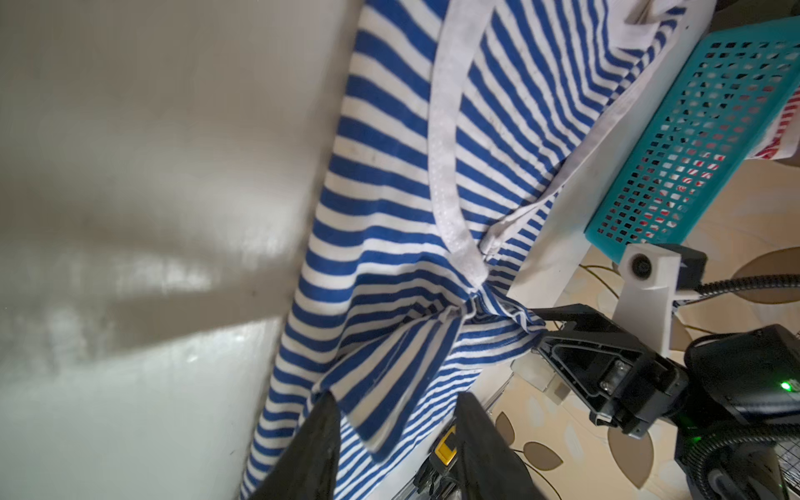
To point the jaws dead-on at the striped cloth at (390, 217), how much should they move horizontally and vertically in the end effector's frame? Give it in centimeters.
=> 0.2 to the left, 5.2 up
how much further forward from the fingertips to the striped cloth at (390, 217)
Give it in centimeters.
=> 3.5
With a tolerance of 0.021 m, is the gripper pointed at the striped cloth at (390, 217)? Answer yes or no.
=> no
